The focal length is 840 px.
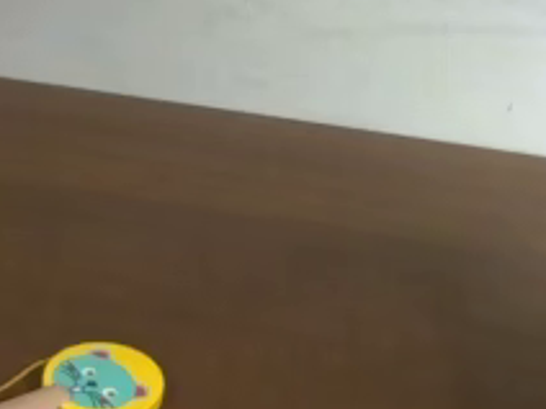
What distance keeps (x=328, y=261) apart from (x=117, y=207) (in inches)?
4.99

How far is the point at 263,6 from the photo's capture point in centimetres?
58.9

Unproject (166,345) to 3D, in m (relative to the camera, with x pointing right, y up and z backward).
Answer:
(-0.049, -0.065, -0.382)

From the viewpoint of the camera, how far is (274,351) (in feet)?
1.276

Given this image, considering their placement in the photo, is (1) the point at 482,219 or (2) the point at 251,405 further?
(1) the point at 482,219

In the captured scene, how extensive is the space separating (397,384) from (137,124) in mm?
289

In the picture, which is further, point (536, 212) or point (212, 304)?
point (536, 212)

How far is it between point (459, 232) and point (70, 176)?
0.786 ft

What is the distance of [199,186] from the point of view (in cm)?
51.8

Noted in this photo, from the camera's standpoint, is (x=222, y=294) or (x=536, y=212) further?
(x=536, y=212)

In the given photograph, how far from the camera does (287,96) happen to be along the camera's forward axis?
620mm

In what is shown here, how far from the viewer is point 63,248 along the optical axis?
440mm

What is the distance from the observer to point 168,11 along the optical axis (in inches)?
23.41

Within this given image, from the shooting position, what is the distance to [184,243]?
45.9cm

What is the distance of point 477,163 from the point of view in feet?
1.983

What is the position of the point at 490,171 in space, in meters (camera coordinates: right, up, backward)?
(0.154, 0.023, -0.599)

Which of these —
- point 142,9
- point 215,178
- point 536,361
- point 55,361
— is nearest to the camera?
point 55,361

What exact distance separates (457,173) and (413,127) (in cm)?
5.8

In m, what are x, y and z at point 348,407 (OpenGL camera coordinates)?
(0.033, -0.089, -0.362)

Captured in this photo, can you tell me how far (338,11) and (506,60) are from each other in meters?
0.123

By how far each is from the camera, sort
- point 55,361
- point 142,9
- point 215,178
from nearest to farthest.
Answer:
point 55,361 → point 215,178 → point 142,9

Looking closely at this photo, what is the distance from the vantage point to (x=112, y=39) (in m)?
0.606

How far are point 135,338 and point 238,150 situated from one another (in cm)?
21.3
